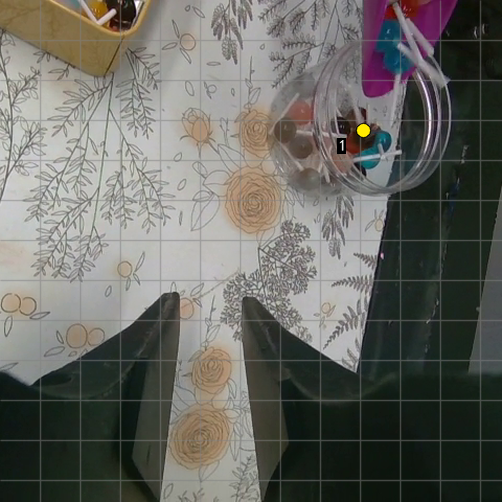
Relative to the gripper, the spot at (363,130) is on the right.
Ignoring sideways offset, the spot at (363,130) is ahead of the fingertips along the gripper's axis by 138 millimetres.
